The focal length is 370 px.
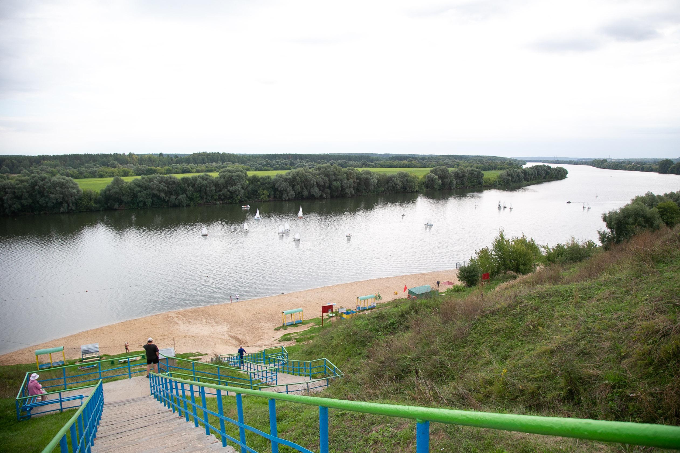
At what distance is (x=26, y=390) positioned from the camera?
444 inches

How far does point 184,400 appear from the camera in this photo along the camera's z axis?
23.5ft

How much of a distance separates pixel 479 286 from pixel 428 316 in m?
7.36

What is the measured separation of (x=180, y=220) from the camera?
66875mm

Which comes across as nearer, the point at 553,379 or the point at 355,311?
the point at 553,379

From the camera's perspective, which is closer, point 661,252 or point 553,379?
point 553,379

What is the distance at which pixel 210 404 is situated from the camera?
1051 centimetres

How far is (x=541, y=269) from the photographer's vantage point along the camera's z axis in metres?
21.1

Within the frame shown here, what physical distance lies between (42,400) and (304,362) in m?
8.04

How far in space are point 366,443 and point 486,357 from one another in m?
4.90

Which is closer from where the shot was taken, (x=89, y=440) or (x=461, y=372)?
(x=89, y=440)

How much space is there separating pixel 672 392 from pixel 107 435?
9358 mm

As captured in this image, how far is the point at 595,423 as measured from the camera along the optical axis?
1.45m

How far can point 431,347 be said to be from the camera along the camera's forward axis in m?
10.6

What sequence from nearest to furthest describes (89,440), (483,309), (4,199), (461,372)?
(89,440), (461,372), (483,309), (4,199)

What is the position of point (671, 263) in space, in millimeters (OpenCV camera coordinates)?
(10453, 1156, 11641)

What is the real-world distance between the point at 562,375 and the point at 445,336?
4.12m

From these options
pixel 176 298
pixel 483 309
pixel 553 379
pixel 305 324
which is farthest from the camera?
pixel 176 298

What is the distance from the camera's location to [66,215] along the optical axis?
69.8 meters

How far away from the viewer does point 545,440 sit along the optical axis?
187 inches

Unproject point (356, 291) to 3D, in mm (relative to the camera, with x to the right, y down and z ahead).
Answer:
(1502, 6059, 34562)

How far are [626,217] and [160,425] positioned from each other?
34.1m

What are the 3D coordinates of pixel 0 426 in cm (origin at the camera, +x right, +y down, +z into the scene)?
(-820, 484, 892)
